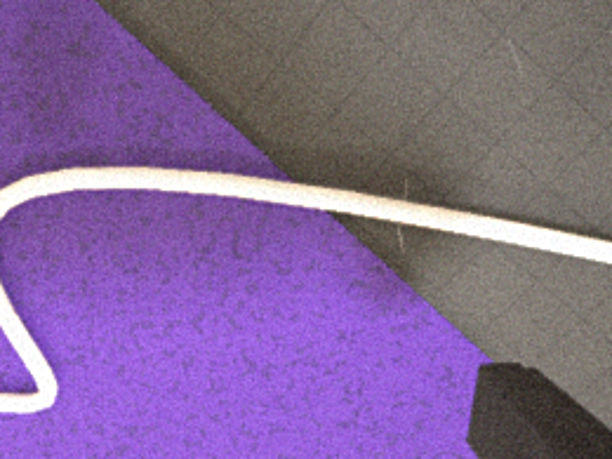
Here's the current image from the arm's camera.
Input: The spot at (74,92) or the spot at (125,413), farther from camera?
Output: the spot at (125,413)
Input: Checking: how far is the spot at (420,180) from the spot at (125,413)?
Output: roughly 3.9 inches
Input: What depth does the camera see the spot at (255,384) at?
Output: roughly 6.3 inches
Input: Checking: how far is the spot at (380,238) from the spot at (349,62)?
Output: roughly 1.7 inches
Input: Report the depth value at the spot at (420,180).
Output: roughly 6.0 inches
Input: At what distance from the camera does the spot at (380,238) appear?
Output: roughly 6.2 inches
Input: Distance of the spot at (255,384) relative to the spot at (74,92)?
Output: roughly 3.5 inches
